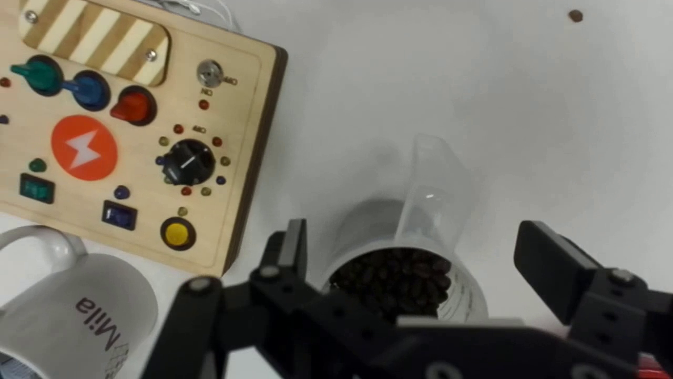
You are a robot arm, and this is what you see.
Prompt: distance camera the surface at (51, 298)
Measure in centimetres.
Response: 23.6

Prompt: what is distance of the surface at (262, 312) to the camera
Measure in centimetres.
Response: 11.3

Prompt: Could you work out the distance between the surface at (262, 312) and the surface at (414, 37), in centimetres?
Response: 18.0

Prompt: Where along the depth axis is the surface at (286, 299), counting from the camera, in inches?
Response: 4.1

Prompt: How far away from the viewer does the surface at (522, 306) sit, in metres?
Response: 0.269

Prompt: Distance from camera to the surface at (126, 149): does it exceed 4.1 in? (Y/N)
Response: Y

